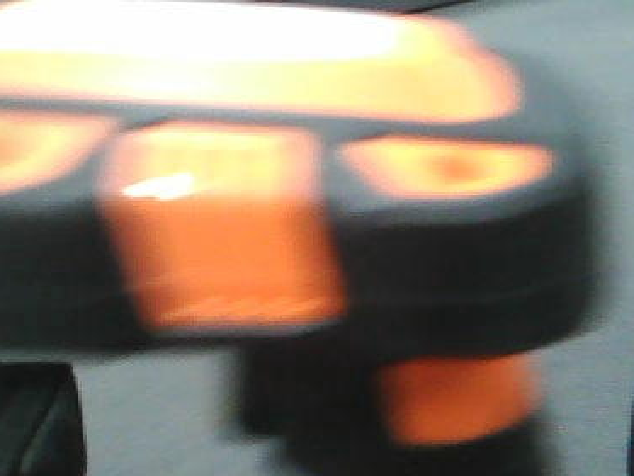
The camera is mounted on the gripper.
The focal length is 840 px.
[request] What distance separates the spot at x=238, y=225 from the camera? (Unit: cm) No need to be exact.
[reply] Its depth is about 10 cm.
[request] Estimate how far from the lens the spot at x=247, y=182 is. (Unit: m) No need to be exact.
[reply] Estimated at 0.10 m.
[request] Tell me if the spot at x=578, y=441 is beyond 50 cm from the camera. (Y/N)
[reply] N.
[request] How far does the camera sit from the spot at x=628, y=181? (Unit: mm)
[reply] 390 mm, roughly.
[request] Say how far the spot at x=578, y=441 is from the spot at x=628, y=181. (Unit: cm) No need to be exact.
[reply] About 16 cm, straight-line.
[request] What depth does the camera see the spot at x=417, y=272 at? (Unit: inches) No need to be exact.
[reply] 4 in.
